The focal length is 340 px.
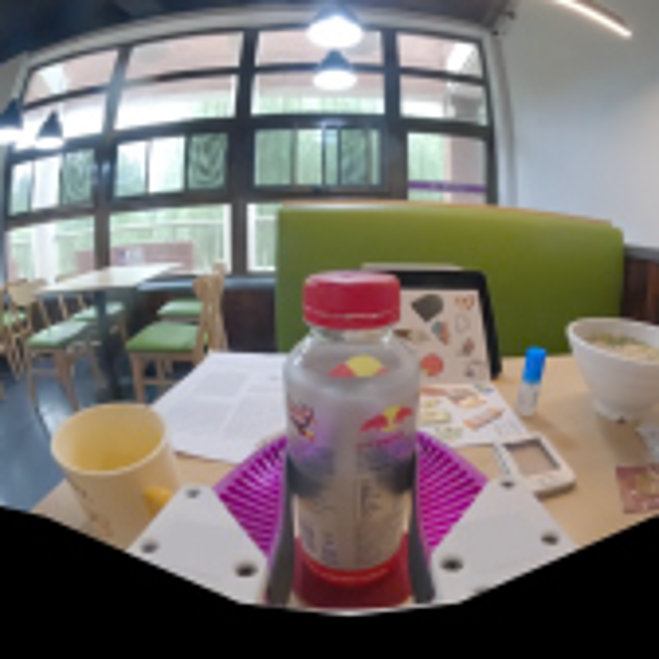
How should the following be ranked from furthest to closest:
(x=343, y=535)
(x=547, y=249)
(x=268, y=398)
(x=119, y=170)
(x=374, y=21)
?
(x=119, y=170), (x=374, y=21), (x=547, y=249), (x=268, y=398), (x=343, y=535)

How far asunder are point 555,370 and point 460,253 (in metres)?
0.681

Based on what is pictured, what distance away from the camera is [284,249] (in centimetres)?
106.4

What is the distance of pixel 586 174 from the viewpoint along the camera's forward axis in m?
1.364

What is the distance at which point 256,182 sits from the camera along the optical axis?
2715mm

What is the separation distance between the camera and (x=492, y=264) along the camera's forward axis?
1024 mm

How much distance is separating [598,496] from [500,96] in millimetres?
3207

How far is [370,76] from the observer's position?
240.9 centimetres

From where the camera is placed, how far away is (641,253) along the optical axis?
84.1cm

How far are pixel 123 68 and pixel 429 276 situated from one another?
3719 mm

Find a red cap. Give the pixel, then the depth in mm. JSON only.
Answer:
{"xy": [351, 300], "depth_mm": 103}

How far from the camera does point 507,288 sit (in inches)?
40.75

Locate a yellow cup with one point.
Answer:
(111, 464)

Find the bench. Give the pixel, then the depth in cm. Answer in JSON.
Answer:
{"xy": [460, 241], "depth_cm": 101.9}

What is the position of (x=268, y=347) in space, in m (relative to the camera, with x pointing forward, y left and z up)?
(2.931, 0.526, -0.156)

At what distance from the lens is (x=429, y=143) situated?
2575mm

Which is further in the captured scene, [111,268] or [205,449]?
[111,268]

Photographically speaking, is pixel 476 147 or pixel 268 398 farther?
pixel 476 147

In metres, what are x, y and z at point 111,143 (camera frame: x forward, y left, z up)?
(2.396, 2.135, 1.711)

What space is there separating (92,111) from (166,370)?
275.7 centimetres
